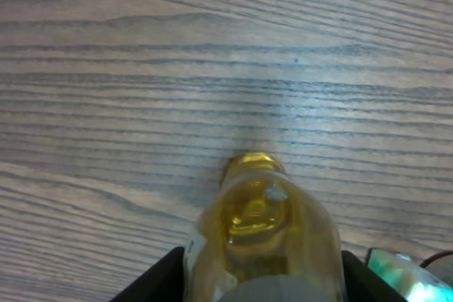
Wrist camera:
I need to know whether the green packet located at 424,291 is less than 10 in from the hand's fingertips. Yes
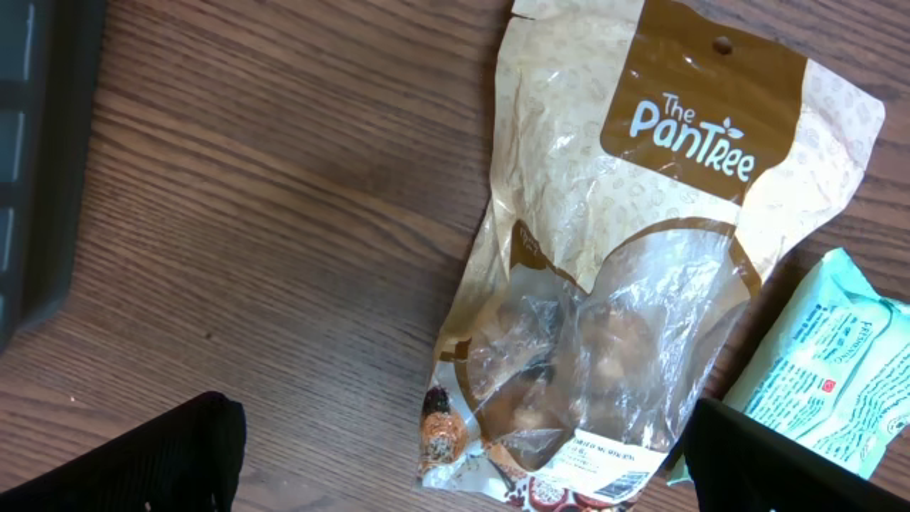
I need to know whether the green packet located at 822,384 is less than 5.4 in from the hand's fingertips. No
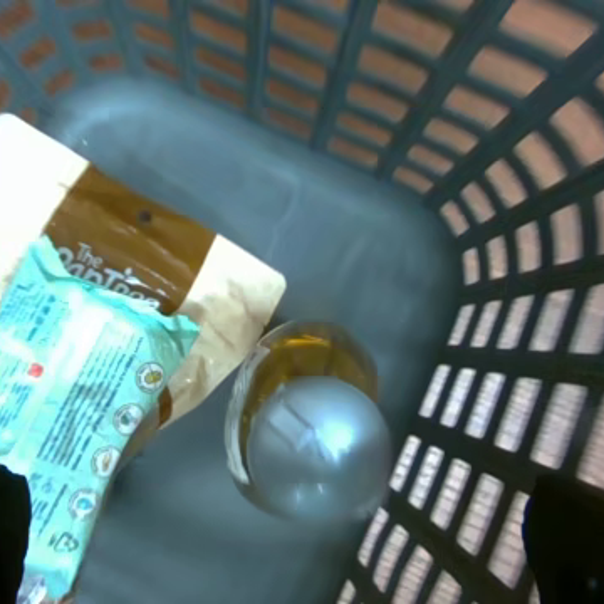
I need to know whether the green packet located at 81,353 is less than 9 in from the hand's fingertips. Yes
